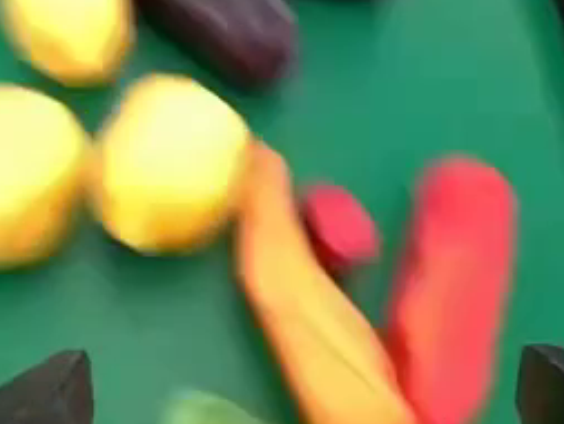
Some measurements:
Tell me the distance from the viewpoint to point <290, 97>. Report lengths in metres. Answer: 0.353 metres.
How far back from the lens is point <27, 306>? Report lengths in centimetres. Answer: 26.3 centimetres.
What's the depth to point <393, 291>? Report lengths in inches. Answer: 11.9 inches.
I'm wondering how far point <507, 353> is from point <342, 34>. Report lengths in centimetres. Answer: 18.2 centimetres.
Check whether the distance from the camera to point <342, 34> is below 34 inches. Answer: Yes.
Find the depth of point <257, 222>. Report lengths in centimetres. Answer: 26.7 centimetres.
